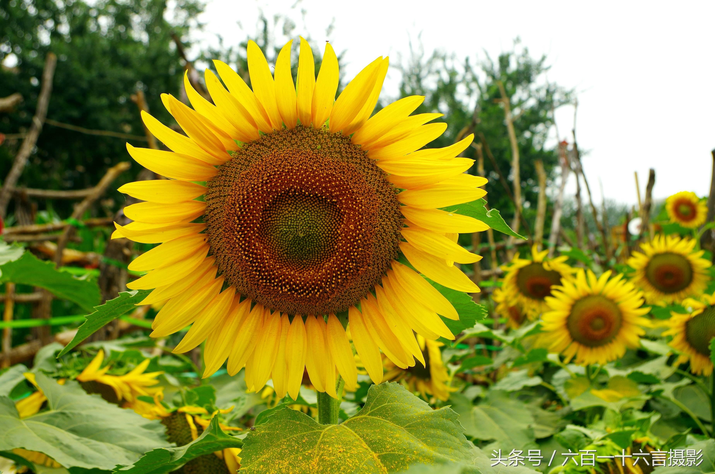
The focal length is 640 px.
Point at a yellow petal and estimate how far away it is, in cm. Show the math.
Position in the image: (158, 232)
Endpoints: (112, 234), (205, 227)
Span in pixels = √((205 − 112)² + (234 − 227)²) = 93 px
Actual span ≈ 6.9 cm
Distance from the camera = focal length × actual span / span in pixels = 640 × 6.9 / 93 = 47.5 cm
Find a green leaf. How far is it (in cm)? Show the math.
Position in the image: (106, 316)
Endpoints: (57, 354), (151, 290)
Span in pixels = √((151 − 57)² + (354 − 290)²) = 114 px
Actual span ≈ 8.1 cm
Distance from the camera = focal length × actual span / span in pixels = 640 × 8.1 / 114 = 45.5 cm
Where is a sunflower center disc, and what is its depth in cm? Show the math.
Position in the image: (302, 222)
Endpoints: (206, 192), (397, 251)
Span in pixels = √((397 − 206)² + (251 − 192)²) = 200 px
Actual span ≈ 15.1 cm
Distance from the camera = focal length × actual span / span in pixels = 640 × 15.1 / 200 = 48.3 cm
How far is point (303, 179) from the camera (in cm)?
48.2
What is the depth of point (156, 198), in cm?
46.7
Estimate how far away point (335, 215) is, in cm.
49.2
